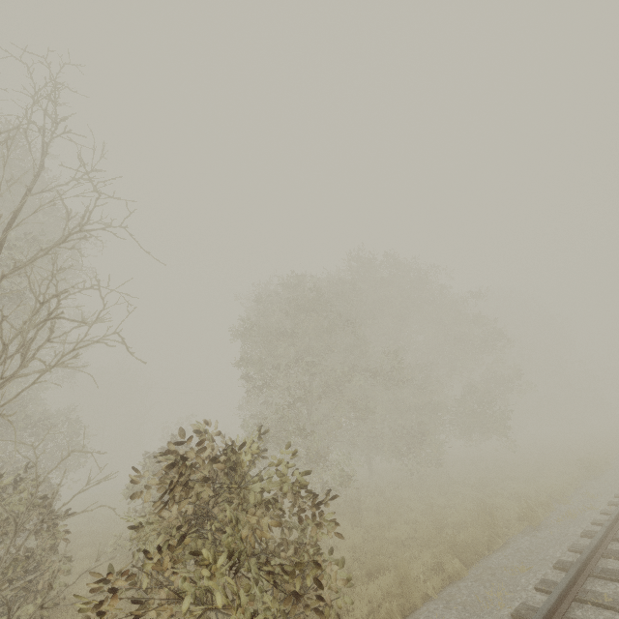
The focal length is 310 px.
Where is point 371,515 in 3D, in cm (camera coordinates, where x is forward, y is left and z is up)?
(1162, -234, -771)

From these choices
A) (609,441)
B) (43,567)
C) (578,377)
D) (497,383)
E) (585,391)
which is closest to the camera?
(43,567)

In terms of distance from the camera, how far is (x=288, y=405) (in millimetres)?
12117

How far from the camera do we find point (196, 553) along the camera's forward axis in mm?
3414

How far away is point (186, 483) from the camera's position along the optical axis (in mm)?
3867

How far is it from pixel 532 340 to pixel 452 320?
2408 cm

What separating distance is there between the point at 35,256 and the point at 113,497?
25495 mm

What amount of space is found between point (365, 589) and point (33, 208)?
66.2ft

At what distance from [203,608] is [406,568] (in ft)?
13.6

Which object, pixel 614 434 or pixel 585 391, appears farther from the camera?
pixel 585 391

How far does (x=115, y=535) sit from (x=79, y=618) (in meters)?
8.29

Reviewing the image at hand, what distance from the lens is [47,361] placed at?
2034 cm

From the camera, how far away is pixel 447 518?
31.6 feet

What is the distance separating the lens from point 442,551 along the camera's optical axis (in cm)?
754

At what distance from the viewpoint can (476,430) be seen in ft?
67.3

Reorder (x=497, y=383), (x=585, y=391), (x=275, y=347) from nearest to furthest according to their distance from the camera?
1. (x=275, y=347)
2. (x=497, y=383)
3. (x=585, y=391)

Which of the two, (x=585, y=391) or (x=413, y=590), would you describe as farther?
(x=585, y=391)

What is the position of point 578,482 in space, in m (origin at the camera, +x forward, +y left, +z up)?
(12.02, -10.46, -6.71)

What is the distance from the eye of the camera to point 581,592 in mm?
4828
